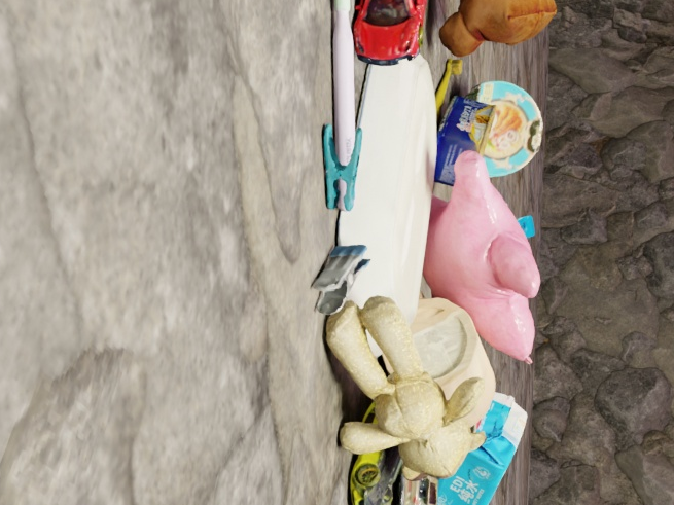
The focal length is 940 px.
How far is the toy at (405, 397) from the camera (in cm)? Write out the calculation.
Endpoints: (345, 305), (451, 475)
True size ≈ 13.4 cm
Size in the image = √((451 − 345)² + (475 − 305)²) = 200 px
Depth = focal length × true size / size in the image = 940 × 13.4 / 200 = 63.0 cm
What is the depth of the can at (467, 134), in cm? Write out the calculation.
Endpoints: (474, 100), (445, 185)
True size ≈ 9.3 cm
Size in the image = √((474 − 445)² + (185 − 100)²) = 90 px
Depth = focal length × true size / size in the image = 940 × 9.3 / 90 = 97.1 cm
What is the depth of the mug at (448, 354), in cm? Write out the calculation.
Endpoints: (420, 298), (479, 423)
True size ≈ 11.6 cm
Size in the image = √((479 − 420)² + (423 − 298)²) = 138 px
Depth = focal length × true size / size in the image = 940 × 11.6 / 138 = 79.0 cm
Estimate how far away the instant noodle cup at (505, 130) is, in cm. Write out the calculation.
Endpoints: (491, 80), (513, 173)
True size ≈ 11.6 cm
Size in the image = √((513 − 491)² + (173 − 80)²) = 96 px
Depth = focal length × true size / size in the image = 940 × 11.6 / 96 = 113.6 cm
